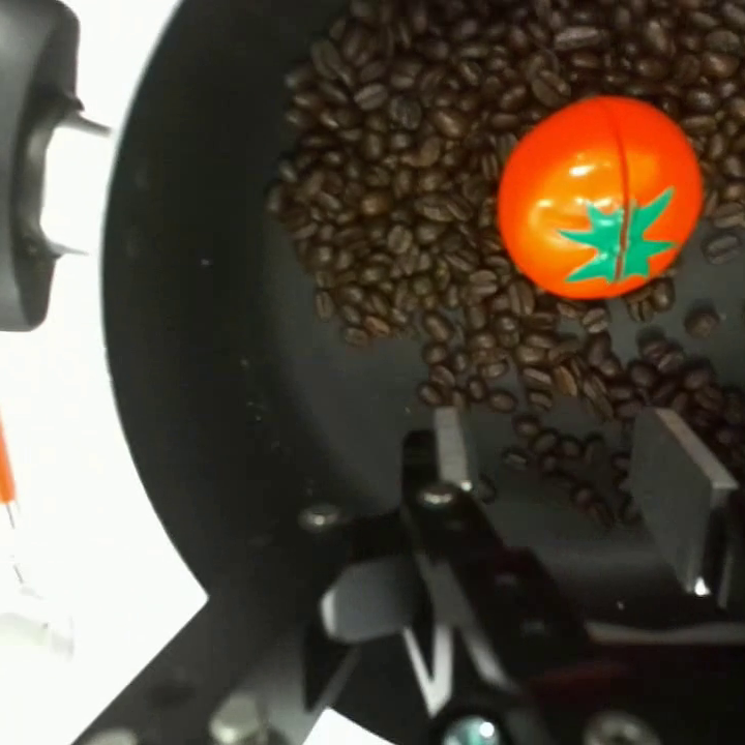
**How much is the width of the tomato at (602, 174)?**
5.9 cm

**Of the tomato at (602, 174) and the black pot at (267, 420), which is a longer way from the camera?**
the black pot

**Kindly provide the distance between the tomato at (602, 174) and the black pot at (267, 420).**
13.8 cm

